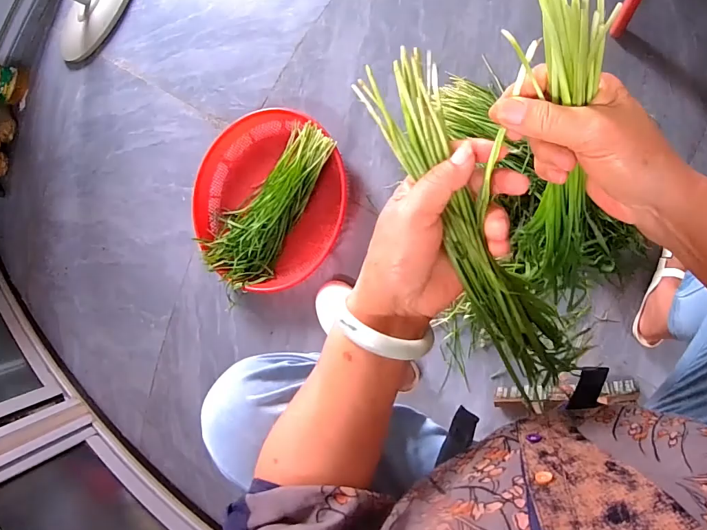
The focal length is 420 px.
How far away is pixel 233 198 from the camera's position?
92.0 centimetres

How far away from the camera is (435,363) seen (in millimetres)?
756

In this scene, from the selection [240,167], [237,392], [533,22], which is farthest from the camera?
[240,167]

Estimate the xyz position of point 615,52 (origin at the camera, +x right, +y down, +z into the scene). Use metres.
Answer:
(0.458, -0.404, 0.595)

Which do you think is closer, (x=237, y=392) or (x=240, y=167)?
(x=237, y=392)

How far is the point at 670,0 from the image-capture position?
0.527 meters

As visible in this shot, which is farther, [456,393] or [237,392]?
[456,393]

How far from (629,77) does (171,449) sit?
4.391ft

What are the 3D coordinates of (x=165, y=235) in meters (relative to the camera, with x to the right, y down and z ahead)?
(-0.466, -0.074, 0.967)

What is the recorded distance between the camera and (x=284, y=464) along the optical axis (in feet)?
0.947

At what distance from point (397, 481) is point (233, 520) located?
0.160 metres

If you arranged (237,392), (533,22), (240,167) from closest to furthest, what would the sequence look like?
(237,392) → (533,22) → (240,167)

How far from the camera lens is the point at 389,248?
0.272 metres

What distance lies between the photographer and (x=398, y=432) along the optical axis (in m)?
0.396

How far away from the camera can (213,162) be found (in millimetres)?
850

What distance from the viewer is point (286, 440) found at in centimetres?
29.3

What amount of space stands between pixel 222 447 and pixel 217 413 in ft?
0.107

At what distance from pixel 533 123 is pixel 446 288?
0.425 feet

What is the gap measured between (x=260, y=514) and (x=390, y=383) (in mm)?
142

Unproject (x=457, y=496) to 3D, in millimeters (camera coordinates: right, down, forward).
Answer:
(67, 163, 259)

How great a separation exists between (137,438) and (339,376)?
106.3 centimetres

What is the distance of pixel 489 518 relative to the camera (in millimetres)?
222
